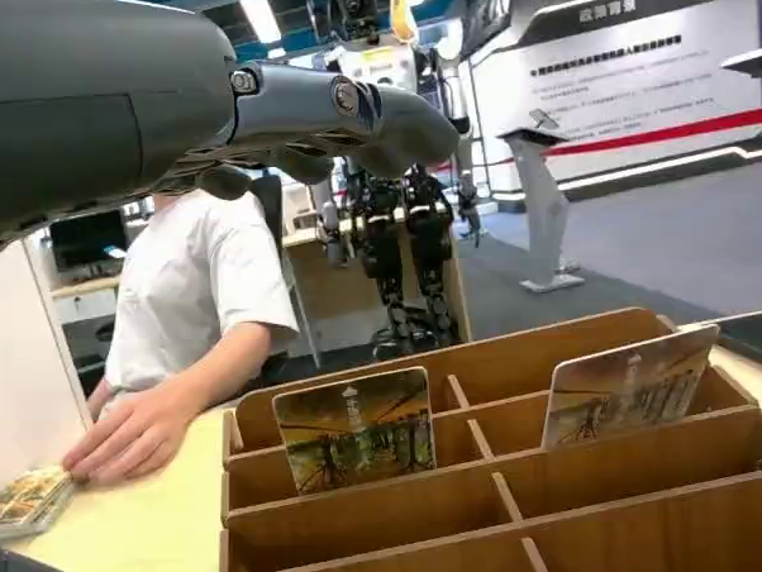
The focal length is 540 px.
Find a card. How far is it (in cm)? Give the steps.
Location: (356, 424)
Endpoints: (285, 445), (430, 416)
Size in the image = √((430 - 285)² + (445 - 416)²) = 148 px
Physical size ≈ 5.4 cm
Depth = focal length × physical size / size in the image = 540 × 5.4 / 148 = 19.7 cm
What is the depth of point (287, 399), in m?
0.19
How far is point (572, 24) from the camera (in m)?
5.38
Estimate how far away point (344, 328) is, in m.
2.85
